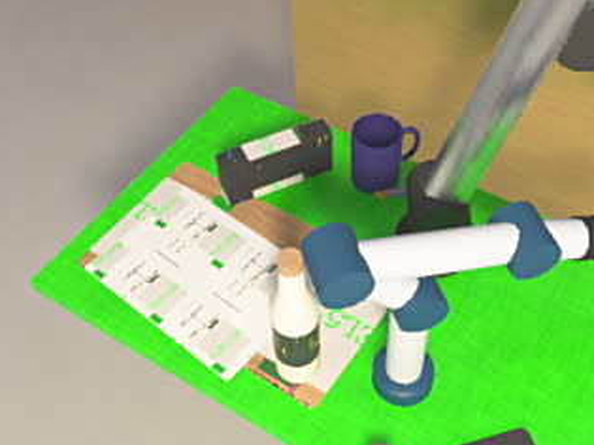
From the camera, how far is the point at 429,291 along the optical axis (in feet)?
2.785

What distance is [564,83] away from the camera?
1.276 meters

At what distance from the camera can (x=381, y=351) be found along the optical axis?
1.025 meters

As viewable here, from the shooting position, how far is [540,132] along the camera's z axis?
137.3cm

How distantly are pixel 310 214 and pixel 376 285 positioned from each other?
42.7cm

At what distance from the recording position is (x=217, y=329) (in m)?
1.097

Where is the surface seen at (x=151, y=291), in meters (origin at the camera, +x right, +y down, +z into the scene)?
(-0.210, 0.100, 1.143)

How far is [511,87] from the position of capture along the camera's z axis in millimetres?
889

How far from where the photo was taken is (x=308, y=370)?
1.021 metres

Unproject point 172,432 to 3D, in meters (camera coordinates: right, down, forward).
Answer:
(-0.312, 0.528, 1.981)

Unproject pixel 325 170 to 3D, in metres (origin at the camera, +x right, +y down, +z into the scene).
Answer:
(0.046, -0.084, 1.276)

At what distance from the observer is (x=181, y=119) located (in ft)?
8.929

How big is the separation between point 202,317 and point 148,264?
0.130 metres

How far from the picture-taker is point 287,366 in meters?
1.012
